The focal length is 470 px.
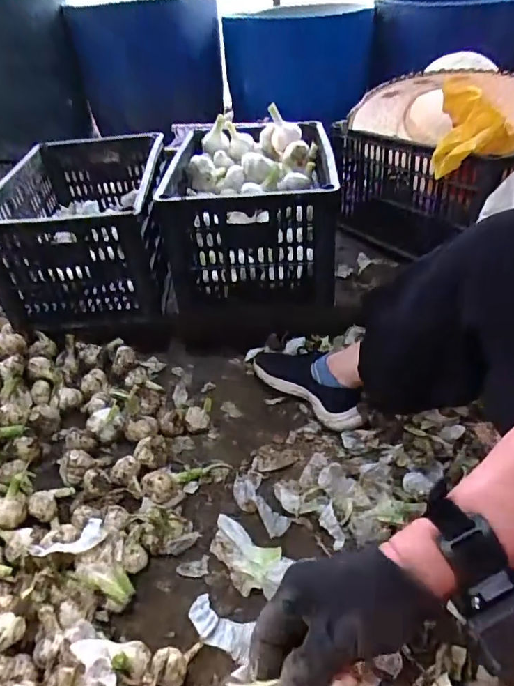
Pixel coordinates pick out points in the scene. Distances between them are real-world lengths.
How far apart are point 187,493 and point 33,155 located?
808 millimetres

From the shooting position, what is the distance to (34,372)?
82.3 centimetres

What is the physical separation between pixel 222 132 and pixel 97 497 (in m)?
0.773

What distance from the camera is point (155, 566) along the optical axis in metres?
0.612

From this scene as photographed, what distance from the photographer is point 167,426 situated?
2.566 ft

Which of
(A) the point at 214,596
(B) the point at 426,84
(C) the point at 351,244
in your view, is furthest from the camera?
(C) the point at 351,244

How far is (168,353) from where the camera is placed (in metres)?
0.985

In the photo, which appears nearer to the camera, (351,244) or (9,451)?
(9,451)

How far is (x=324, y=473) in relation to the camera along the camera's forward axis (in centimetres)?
69.0

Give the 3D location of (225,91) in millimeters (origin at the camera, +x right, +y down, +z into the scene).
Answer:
(-141, -1121, 2157)

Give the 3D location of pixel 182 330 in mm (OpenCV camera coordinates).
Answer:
(-148, -24, 947)

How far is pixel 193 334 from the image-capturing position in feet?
3.134

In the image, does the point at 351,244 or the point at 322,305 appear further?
the point at 351,244

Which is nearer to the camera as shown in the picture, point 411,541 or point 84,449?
point 411,541

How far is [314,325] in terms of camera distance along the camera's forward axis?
94.0cm

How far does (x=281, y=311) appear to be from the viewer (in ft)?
2.974

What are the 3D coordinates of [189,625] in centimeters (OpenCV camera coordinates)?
(-8.1, 34.2, 56.0)

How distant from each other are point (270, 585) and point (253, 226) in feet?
1.759

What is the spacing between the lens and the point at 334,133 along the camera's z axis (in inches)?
40.80

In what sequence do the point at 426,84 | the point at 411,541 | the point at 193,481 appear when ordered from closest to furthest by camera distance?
the point at 411,541 → the point at 193,481 → the point at 426,84

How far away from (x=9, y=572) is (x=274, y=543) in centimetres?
33.8

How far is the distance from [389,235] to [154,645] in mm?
889

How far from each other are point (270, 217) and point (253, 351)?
26.5cm
